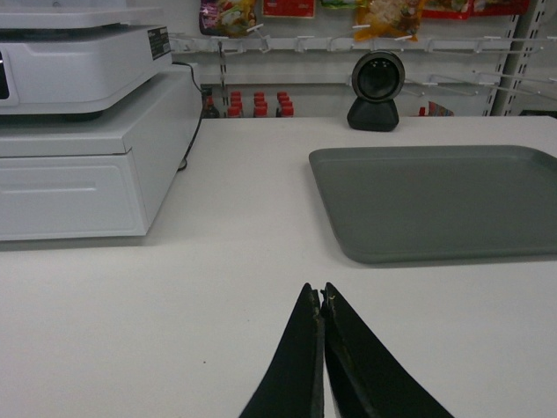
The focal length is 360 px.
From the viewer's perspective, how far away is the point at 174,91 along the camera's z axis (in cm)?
47.3

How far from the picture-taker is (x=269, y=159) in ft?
1.799

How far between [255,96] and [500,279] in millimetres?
948

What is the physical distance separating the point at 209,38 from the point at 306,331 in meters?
1.157

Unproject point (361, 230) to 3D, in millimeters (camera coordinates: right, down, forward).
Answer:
(85, 22, 367)

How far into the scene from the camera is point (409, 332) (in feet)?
0.839

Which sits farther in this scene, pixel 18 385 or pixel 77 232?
pixel 77 232

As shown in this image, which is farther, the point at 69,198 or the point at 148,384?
the point at 69,198

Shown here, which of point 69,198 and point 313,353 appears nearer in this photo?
point 313,353

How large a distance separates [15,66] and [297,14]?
924 mm

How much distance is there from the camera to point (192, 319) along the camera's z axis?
0.267 meters

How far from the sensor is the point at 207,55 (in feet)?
3.666

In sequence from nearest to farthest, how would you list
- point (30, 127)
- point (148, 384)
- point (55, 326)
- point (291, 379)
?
point (291, 379) → point (148, 384) → point (55, 326) → point (30, 127)

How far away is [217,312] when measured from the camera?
0.897 feet

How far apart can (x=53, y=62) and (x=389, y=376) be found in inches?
12.43

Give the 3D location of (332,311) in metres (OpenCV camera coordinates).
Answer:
(0.013, 0.025, 0.084)

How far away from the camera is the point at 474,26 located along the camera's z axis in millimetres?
1096

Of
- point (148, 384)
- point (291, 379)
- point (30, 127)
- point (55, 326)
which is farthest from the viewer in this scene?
point (30, 127)

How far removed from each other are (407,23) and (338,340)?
117.1 centimetres

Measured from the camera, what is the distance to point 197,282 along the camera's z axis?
30.5 cm

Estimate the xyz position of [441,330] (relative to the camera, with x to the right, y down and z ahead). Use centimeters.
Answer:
(12.0, 9.0, 25.7)

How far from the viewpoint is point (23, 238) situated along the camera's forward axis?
332 millimetres

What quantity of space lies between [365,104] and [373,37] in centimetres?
54.4
